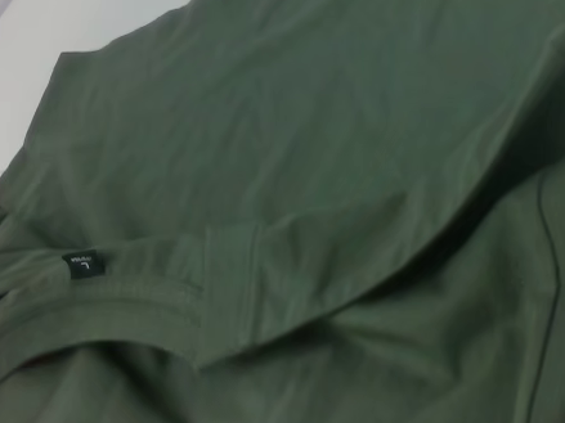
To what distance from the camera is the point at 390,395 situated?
10.73 inches

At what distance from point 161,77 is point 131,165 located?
9.5 centimetres

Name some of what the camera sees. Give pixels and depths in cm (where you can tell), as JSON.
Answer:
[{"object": "folded cloth", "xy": [406, 133], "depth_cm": 36.1}, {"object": "tag", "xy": [85, 262]}, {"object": "collar", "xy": [111, 306], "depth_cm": 40.5}]

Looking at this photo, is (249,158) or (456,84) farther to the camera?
(249,158)

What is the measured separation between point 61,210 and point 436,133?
0.948ft

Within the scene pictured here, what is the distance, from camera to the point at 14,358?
437 mm

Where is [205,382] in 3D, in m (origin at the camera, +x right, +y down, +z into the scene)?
(-0.032, 0.072, 0.334)

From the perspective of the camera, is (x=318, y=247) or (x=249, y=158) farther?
(x=249, y=158)

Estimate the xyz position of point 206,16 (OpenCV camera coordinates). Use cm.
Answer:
(-5.8, -15.1, 60.3)

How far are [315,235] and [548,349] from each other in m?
0.13

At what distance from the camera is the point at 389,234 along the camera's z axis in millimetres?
322

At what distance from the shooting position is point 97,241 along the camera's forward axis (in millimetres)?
471

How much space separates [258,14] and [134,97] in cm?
11.5

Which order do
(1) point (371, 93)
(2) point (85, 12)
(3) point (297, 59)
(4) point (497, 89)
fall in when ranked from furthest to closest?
(2) point (85, 12) → (3) point (297, 59) → (1) point (371, 93) → (4) point (497, 89)

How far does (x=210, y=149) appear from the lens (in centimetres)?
46.5

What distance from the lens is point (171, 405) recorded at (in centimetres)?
33.5

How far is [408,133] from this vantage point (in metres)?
0.36

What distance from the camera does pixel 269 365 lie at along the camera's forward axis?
1.043 feet
